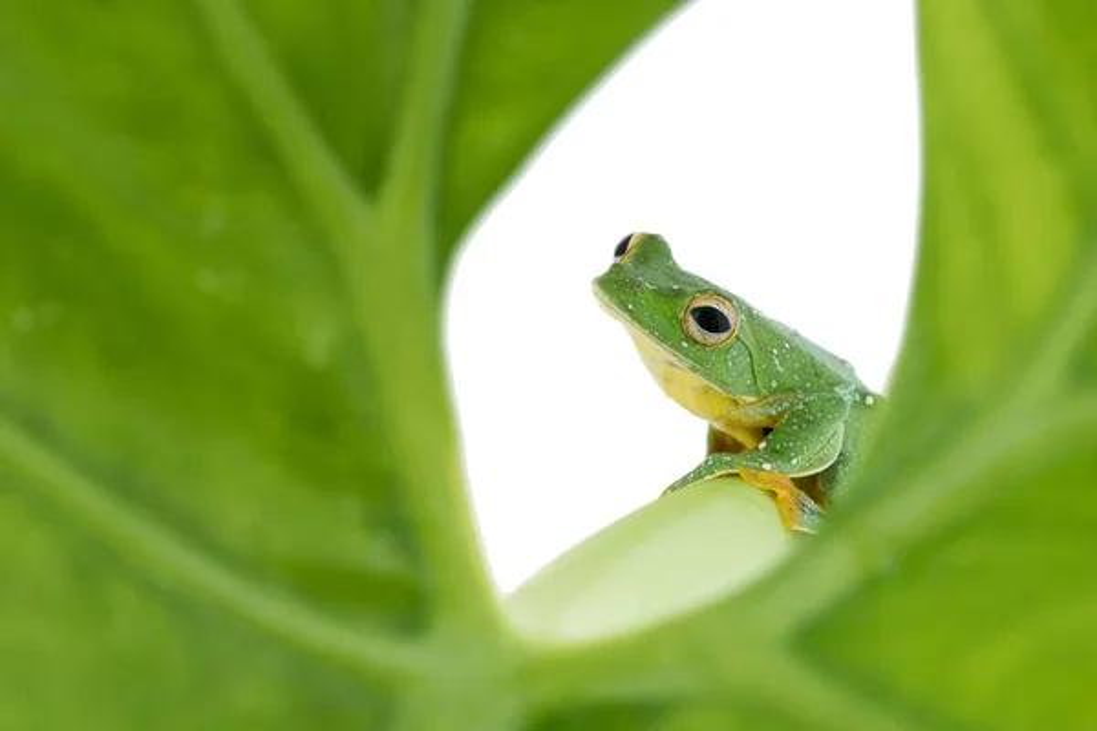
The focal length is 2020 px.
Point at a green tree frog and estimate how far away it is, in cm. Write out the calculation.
Location: (741, 381)
Edge pixels: (617, 249), (840, 490)
Size in the image = sqrt((840 - 617)**2 + (490 - 249)**2) = 328 px
True size ~ 4.4 cm
Distance = focal length * true size / size in the image = 2020 * 4.4 / 328 = 27.1 cm
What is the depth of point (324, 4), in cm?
14.4
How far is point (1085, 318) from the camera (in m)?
0.140
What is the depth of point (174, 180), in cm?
14.5
